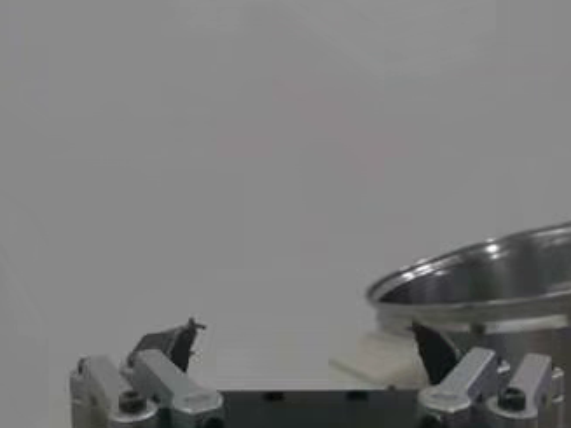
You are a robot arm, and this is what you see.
(1) From where this photo was taken, how far away is the surface at column 282, row 378?
Solution: 67 cm.
(2) Is distance camera to the surface at column 334, row 4 smaller than 47 cm? (yes/no)
Solution: No.
(3) Of the surface at column 495, row 81 and the surface at column 107, row 58, which sits deeper in the scene?
Solution: The surface at column 495, row 81.
(4) Depth estimate for the surface at column 341, row 62, please.
Solution: 66 cm.
